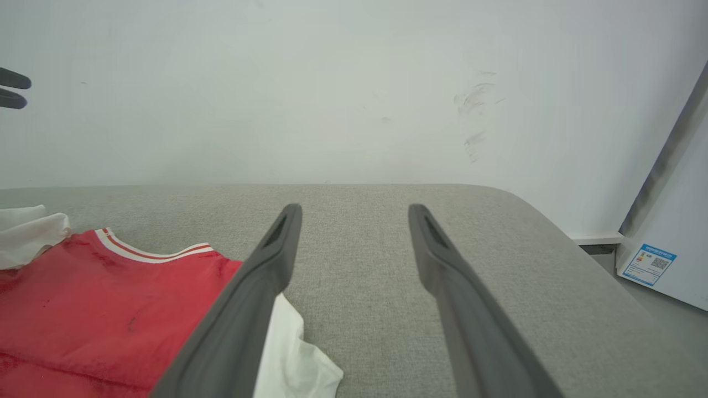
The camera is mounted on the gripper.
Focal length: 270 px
Need the closer of the spot at [132, 323] and the spot at [256, 49] to the camera. The spot at [132, 323], by the look of it.
Is the spot at [282, 265] nearer the camera than the spot at [54, 100] is? Reply YES or NO. YES
At what distance from the camera does the spot at [521, 157] appear? A rough figure will do. That's 66cm.
is the spot at [597, 338] further away than 9cm from cam
Reply YES or NO. YES
Check whether the distance from the camera to the spot at [603, 297] is below 10cm. Reply YES or NO. NO
Tell me how far it is between the spot at [282, 265] and the spot at [603, 297]. A rough figure will do. Somewhere around 33cm.
